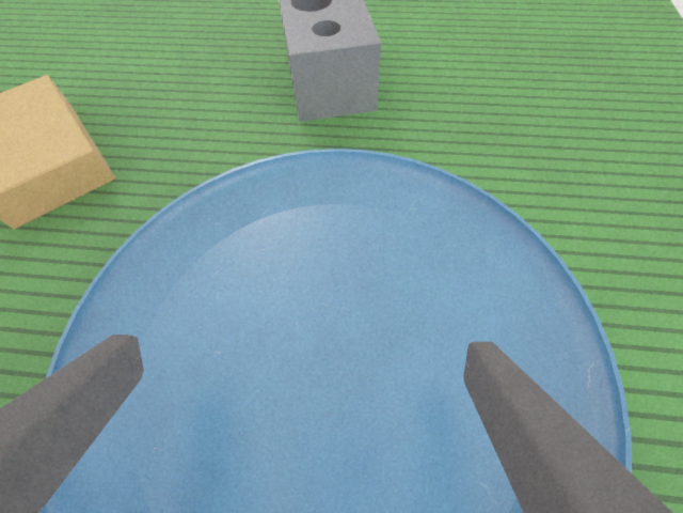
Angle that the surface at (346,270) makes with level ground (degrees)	0
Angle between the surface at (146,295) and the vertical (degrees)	70
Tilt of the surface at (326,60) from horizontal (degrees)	90
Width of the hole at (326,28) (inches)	0.6
